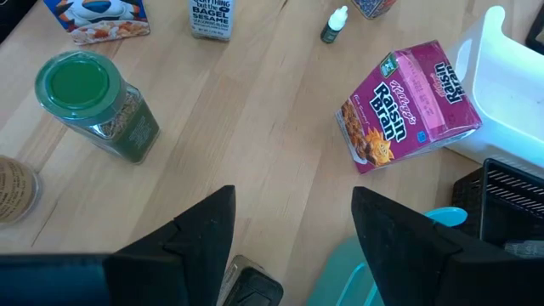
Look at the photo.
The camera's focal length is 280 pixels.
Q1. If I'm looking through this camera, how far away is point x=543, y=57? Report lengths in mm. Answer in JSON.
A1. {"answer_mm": 311}

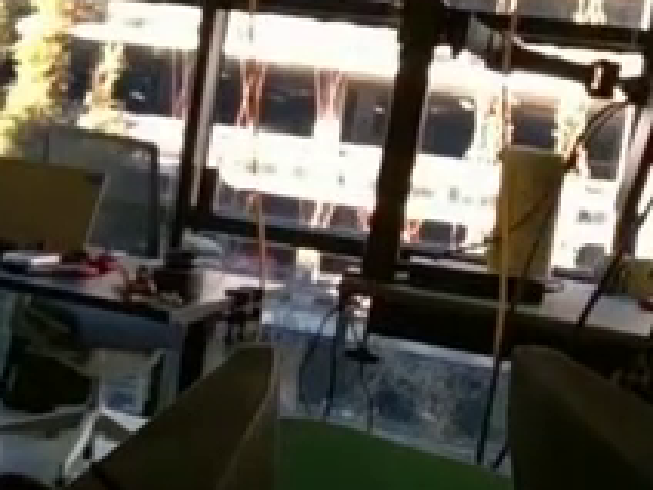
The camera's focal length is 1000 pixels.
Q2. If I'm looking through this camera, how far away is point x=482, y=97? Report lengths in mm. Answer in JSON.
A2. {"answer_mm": 3095}

